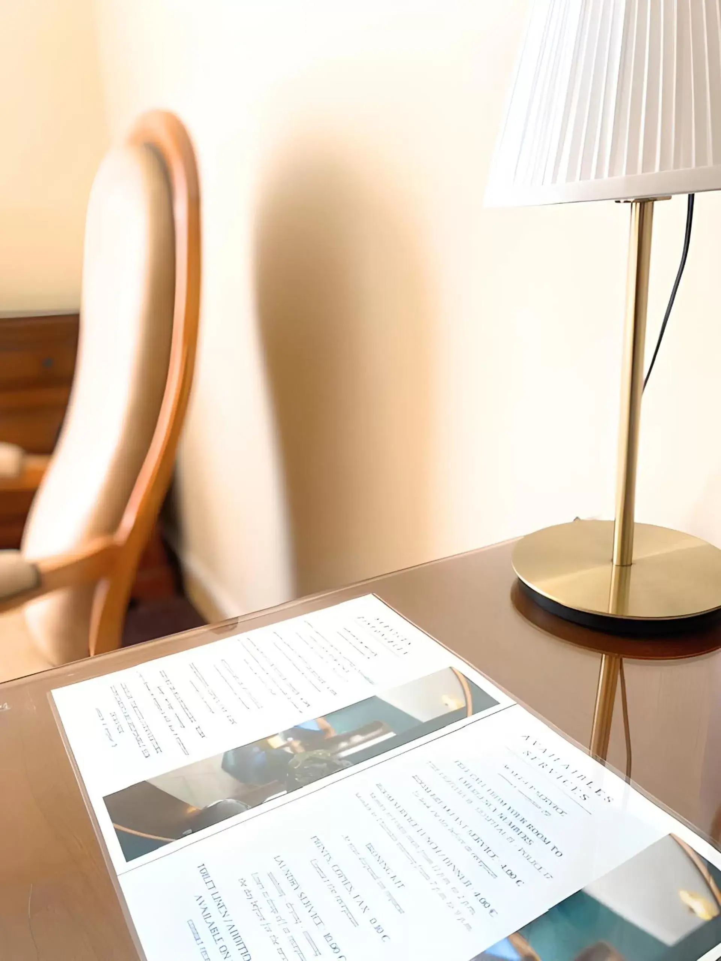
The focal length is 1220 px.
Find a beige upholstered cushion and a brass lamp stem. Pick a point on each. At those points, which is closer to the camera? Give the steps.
Beige upholstered cushion: at (107, 383), depth ≈ 143.2 cm
Brass lamp stem: at (631, 378), depth ≈ 86.2 cm
Depths: 86.2 < 143.2
Answer: brass lamp stem
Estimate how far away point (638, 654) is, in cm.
82.0
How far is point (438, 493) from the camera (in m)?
1.297
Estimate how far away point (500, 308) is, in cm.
113.5
